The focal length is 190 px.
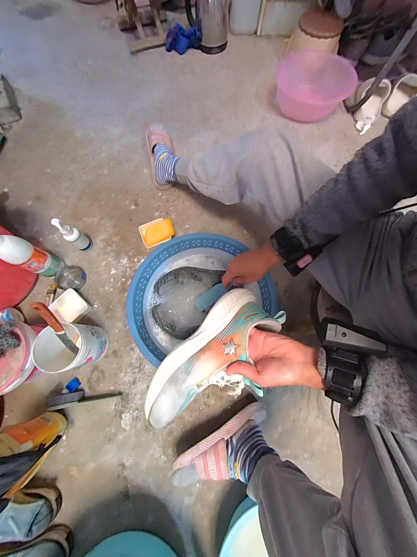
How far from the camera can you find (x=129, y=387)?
0.53m

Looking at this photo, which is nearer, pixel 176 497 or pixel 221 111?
pixel 176 497

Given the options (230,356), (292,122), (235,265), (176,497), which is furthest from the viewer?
(292,122)

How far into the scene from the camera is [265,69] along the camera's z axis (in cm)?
90.2

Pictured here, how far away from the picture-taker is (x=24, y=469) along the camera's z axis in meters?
0.37

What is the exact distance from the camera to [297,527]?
0.23 meters

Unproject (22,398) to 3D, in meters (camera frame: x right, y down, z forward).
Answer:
(-0.499, 0.321, 0.516)

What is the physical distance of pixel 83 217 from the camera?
2.251 feet

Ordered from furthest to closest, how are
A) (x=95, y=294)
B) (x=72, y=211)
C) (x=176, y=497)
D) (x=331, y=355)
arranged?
(x=72, y=211), (x=95, y=294), (x=176, y=497), (x=331, y=355)

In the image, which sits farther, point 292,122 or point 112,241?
point 292,122

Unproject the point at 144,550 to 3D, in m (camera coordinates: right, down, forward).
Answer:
(-0.124, 0.524, 0.370)

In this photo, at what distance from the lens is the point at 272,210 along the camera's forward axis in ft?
1.41

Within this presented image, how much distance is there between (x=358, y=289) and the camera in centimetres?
34.6

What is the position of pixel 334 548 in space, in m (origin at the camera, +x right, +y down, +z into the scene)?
(0.114, 0.244, 0.174)

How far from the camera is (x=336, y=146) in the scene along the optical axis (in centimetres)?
77.3

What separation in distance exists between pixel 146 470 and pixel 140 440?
0.218ft

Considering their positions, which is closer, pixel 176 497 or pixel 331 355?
pixel 331 355

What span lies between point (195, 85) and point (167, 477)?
1438 mm

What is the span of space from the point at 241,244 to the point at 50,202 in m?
0.73

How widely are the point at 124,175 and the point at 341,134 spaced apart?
2.962 ft

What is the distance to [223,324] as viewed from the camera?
12.81 inches

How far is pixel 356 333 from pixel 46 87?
1617 mm

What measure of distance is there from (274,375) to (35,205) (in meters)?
0.95
